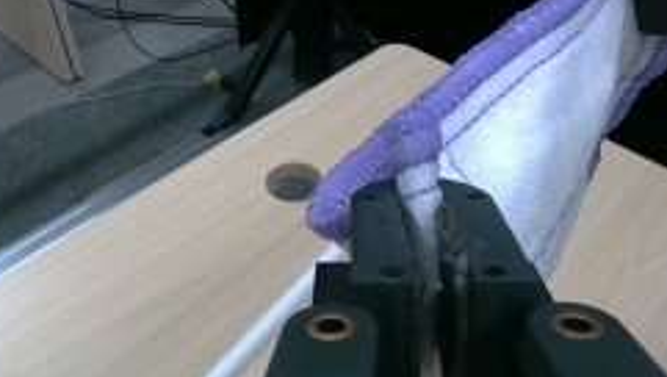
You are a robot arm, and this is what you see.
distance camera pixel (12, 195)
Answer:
1.374 meters from the camera.
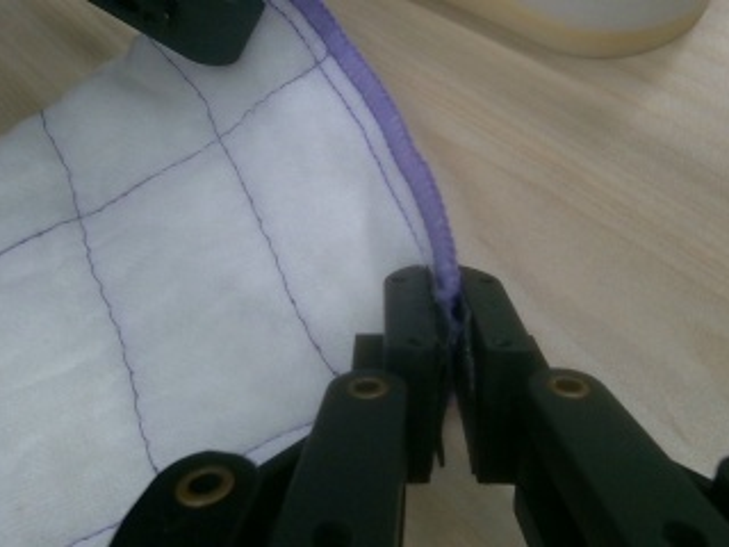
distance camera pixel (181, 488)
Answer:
0.056 meters from the camera.
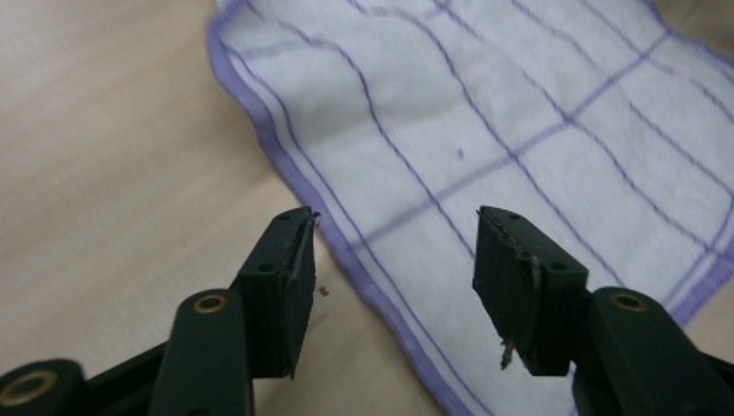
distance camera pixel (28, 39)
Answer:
0.138 meters from the camera.
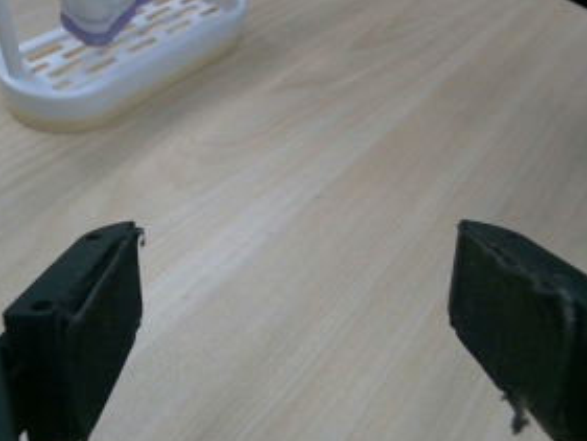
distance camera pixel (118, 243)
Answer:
0.083 meters from the camera.
